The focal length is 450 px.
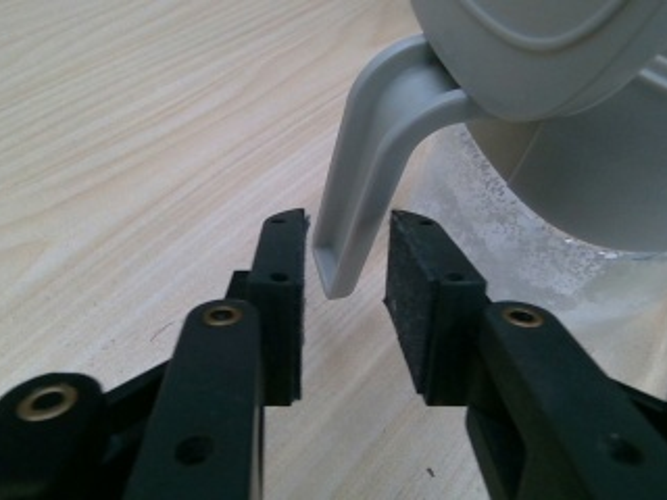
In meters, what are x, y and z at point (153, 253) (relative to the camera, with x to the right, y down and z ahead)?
(-0.067, 0.001, 0.165)

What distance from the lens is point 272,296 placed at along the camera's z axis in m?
0.081

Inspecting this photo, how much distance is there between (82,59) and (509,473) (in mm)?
262

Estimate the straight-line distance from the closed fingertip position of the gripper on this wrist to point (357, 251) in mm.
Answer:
3

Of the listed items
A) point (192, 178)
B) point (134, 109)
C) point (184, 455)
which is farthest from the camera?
point (134, 109)

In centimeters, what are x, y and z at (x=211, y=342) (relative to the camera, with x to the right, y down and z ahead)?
(-1.9, 1.4, 6.8)

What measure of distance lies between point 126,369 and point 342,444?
0.071 metres

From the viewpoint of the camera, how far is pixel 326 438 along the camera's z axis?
0.438 ft

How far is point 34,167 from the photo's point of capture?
18.3cm

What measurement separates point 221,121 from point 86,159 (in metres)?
0.061

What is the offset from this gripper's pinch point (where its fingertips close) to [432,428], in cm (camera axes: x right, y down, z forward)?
(2.4, 5.2, 2.7)

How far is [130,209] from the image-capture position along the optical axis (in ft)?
0.575

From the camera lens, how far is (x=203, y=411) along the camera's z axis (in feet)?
0.182

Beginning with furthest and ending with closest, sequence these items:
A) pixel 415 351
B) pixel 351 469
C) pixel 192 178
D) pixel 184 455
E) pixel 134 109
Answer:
pixel 134 109, pixel 192 178, pixel 351 469, pixel 415 351, pixel 184 455

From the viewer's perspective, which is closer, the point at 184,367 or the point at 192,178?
the point at 184,367

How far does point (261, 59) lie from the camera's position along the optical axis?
245mm

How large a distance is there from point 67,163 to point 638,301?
23.5cm

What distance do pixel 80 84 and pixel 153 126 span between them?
5.0cm

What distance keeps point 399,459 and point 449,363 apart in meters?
0.063

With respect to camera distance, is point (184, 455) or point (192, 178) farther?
point (192, 178)

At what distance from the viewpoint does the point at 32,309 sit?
147mm

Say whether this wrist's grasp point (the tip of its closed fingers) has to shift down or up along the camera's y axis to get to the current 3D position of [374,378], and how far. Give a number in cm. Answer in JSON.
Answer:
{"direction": "down", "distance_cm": 3.9}

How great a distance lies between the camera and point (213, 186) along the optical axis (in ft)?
0.614

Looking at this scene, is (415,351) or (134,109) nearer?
(415,351)

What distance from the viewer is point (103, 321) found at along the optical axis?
5.78 inches

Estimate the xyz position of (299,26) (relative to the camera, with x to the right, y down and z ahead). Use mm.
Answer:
(-21, -135, 270)

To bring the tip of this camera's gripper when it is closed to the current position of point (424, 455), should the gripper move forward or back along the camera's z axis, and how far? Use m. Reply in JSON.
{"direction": "forward", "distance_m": 0.022}
